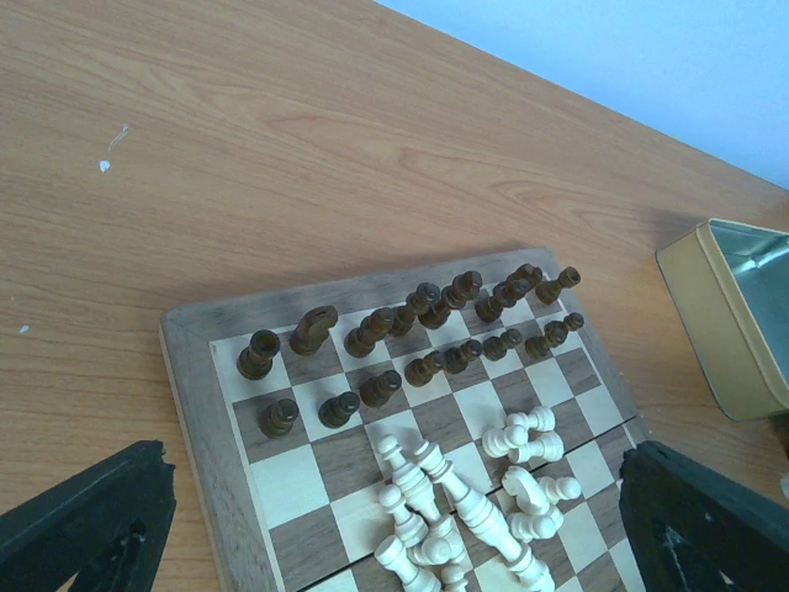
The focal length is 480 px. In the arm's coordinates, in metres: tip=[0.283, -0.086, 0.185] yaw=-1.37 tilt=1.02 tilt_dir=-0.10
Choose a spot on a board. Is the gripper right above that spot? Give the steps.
Board: pixel (297, 521)
Where the gripper would land: (252, 527)
Offset right in the picture ≈ 0.020 m
Offset up in the picture ≈ 0.003 m
Picture right, in the arm's axes = (cos(yaw), sin(yaw)) = (cos(-1.37), sin(-1.37)) = (0.199, -0.980)
Picture up, in the arm's axes = (-sin(yaw), cos(yaw)) = (0.980, 0.199)
Move = offset right × picture right + offset up × picture up = 0.020 × (0.199, -0.980) + 0.003 × (0.980, 0.199) = (0.007, -0.019) m
New position = tip + move = (0.283, -0.086) + (0.007, -0.019) = (0.290, -0.105) m
Distance to move = √(0.007² + (-0.019)²) = 0.02025 m
Lined up (within 0.02 m)? 0.02025 ≥ 0.02, so no
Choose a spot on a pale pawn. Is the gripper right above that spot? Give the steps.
Pale pawn: pixel (499, 440)
Where the gripper would land: (252, 527)
Offset right in the picture ≈ 0.128 m
Offset up in the picture ≈ 0.047 m
Picture right, in the arm's axes = (cos(yaw), sin(yaw)) = (cos(-1.37), sin(-1.37)) = (0.199, -0.980)
Picture up, in the arm's axes = (-sin(yaw), cos(yaw)) = (0.980, 0.199)
Move = offset right × picture right + offset up × picture up = 0.128 × (0.199, -0.980) + 0.047 × (0.980, 0.199) = (0.072, -0.116) m
New position = tip + move = (0.283, -0.086) + (0.072, -0.116) = (0.355, -0.202) m
Distance to move = √(0.072² + (-0.116)²) = 0.137 m
Lined up (within 0.02 m)? 0.137 ≥ 0.02, so no
